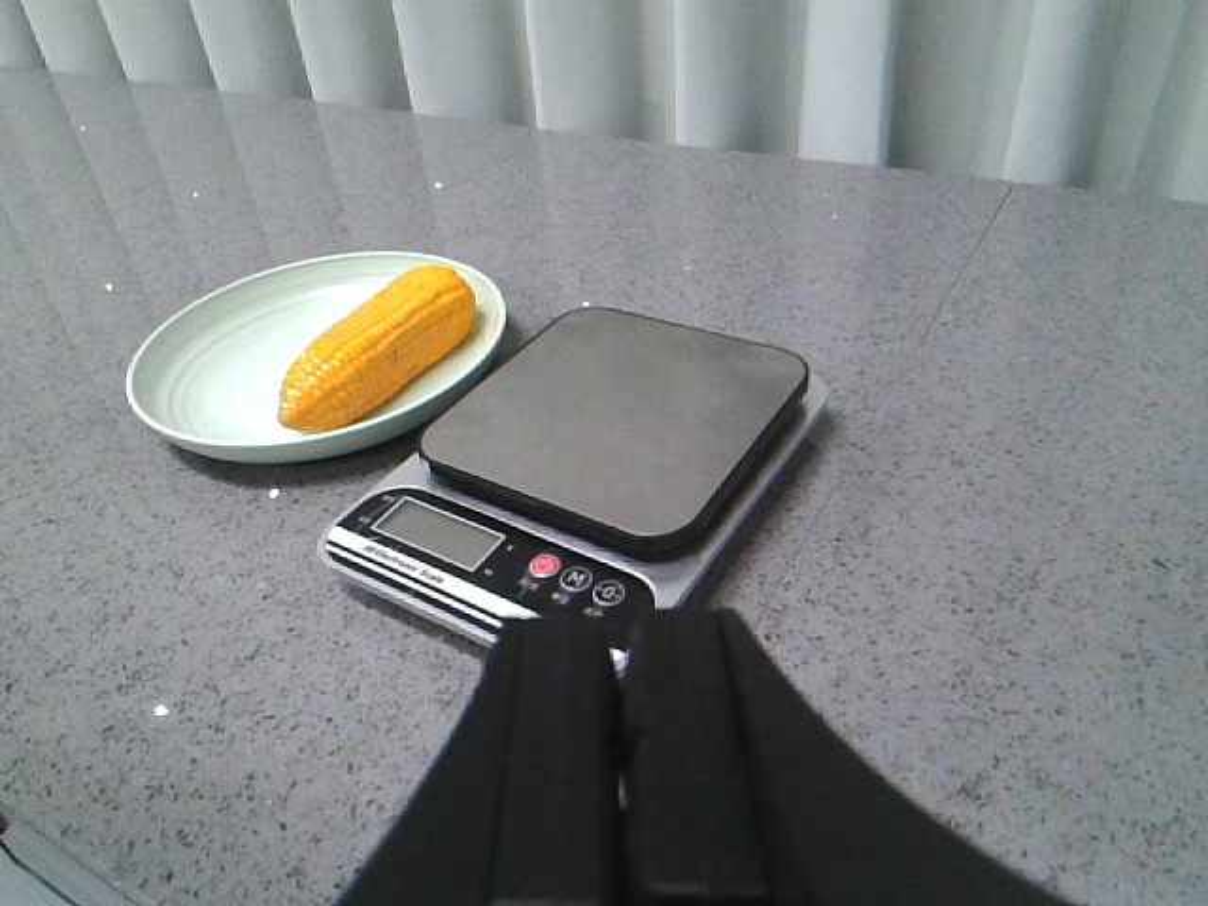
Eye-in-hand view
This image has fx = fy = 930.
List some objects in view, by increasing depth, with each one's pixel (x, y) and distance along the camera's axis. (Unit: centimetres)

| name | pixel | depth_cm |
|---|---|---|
| digital kitchen scale | [610, 463] | 37.9 |
| yellow corn cob | [423, 314] | 49.1 |
| white plate | [206, 380] | 51.7 |

